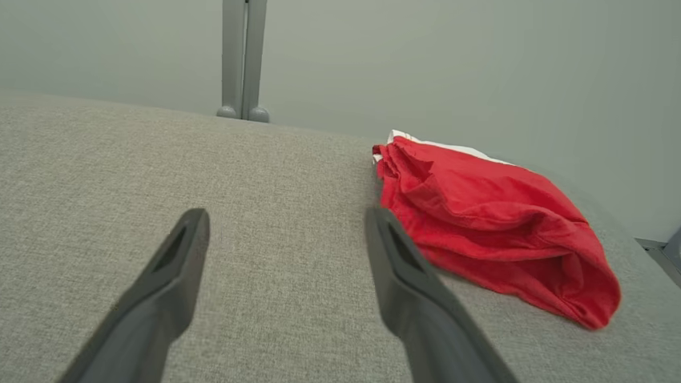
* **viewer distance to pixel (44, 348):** 0.170 m
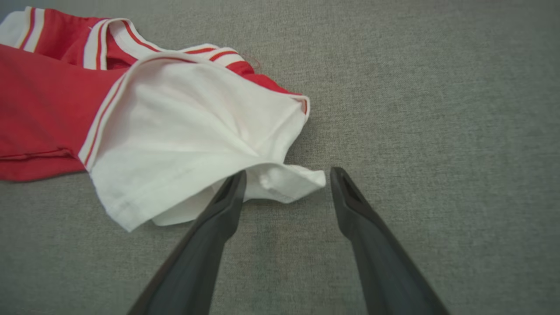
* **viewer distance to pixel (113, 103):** 0.110 m
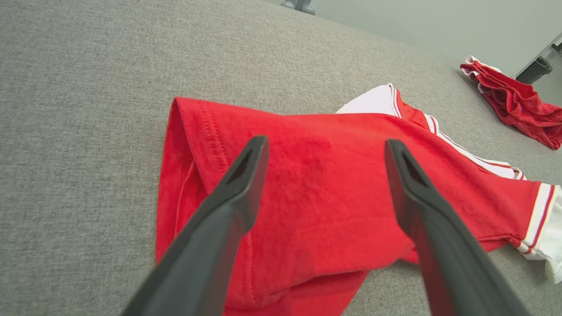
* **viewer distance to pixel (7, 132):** 0.172 m
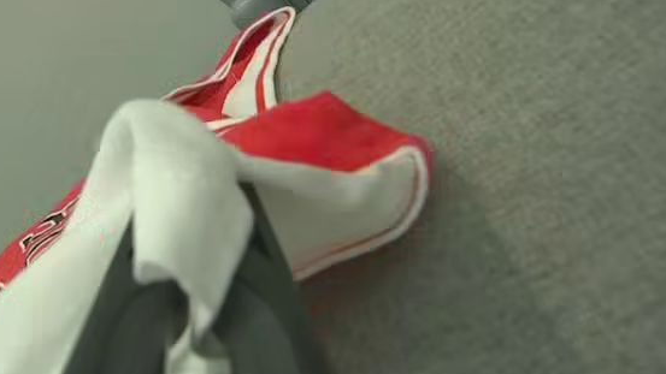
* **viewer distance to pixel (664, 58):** 0.159 m
